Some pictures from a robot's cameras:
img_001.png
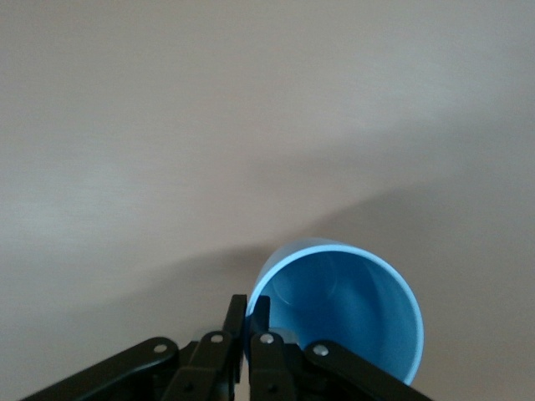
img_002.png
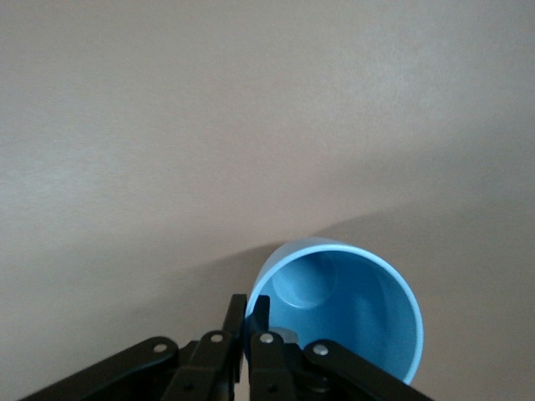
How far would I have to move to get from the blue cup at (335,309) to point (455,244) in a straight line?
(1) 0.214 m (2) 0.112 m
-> 2
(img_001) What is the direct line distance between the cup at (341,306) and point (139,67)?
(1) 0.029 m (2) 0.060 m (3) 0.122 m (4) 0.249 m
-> 4
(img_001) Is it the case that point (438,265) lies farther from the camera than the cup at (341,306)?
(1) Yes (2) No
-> 1
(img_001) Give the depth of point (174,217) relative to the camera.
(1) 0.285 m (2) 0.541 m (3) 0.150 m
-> 1
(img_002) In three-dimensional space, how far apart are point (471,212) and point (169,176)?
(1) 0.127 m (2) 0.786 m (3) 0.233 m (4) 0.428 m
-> 3
